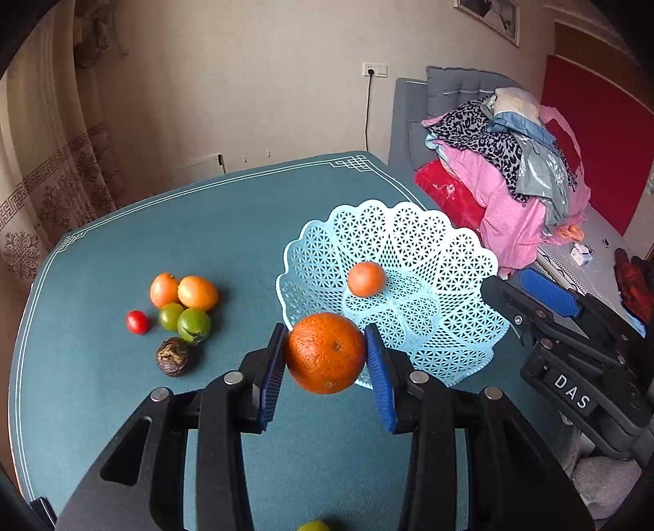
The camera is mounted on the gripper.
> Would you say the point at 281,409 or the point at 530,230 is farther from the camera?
the point at 530,230
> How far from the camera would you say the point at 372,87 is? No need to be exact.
roughly 124 centimeters
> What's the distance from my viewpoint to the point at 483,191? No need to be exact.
roughly 104 centimeters
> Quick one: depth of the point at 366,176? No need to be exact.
roughly 45 centimeters
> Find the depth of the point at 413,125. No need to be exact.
roughly 132 centimeters
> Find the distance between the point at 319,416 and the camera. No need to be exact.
roughly 18 centimeters
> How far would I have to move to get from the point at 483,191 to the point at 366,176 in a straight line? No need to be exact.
roughly 95 centimeters
